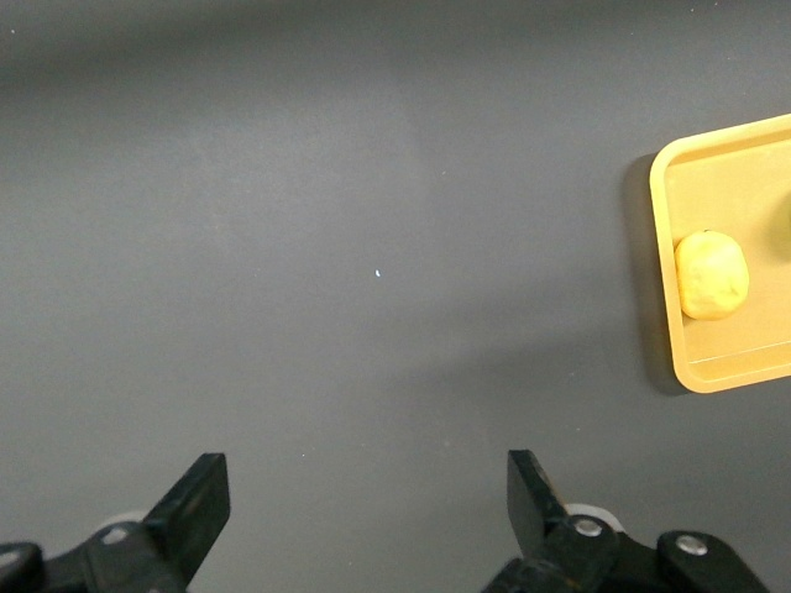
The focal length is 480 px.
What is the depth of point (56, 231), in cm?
48.8
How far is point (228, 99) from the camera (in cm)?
47.2
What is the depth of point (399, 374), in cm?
52.0
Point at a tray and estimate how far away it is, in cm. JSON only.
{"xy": [723, 179], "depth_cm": 49.3}
